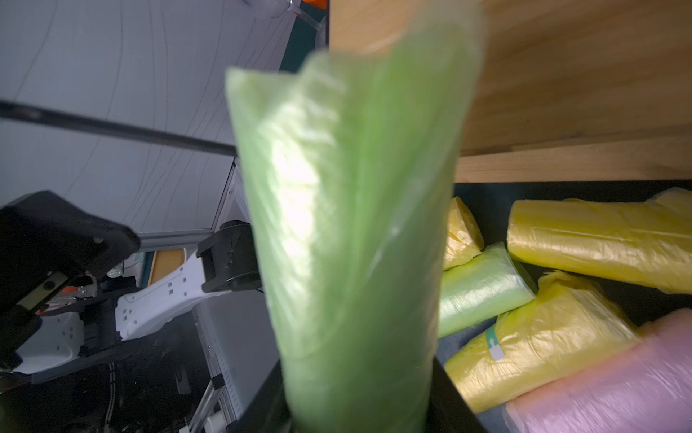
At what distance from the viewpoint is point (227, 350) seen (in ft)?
2.014

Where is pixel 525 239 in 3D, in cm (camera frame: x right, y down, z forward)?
(13.7, 2.0, 19.2)

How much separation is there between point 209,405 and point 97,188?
0.577 metres

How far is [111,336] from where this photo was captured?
35.5 centimetres

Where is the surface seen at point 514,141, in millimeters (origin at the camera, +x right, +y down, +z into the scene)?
(59, -24, 88)

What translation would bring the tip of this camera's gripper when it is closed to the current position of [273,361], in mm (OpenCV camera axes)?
(-157, 227, 389)

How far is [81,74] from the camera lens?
0.370 m

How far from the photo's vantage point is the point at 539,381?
18.4 cm

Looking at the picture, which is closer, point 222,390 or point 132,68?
point 132,68

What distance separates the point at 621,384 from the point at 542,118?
0.192m

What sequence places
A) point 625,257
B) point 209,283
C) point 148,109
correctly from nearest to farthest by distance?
point 625,257 → point 209,283 → point 148,109

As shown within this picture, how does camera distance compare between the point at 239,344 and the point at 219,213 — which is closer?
the point at 239,344

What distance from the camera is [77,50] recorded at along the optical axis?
1.157 feet

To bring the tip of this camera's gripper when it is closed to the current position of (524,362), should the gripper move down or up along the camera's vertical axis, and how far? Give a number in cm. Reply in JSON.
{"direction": "down", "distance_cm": 5.7}

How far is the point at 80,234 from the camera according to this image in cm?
17.1

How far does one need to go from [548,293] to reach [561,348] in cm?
3.5

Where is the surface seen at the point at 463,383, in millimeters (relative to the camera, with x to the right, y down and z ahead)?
(99, 142, 215)

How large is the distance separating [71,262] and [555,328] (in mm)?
352

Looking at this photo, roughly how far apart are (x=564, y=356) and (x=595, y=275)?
0.220ft

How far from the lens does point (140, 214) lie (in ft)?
1.844

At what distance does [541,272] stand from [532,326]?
0.045m

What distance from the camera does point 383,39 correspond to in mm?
123

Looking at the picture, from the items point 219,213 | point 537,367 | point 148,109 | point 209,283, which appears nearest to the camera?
point 537,367

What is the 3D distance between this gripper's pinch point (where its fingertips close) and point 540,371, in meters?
0.175

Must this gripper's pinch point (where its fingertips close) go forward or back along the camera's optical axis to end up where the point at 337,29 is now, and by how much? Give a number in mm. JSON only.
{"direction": "forward", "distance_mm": 46}

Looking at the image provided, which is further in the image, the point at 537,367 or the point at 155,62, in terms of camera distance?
the point at 155,62

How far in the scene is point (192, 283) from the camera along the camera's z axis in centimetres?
33.2
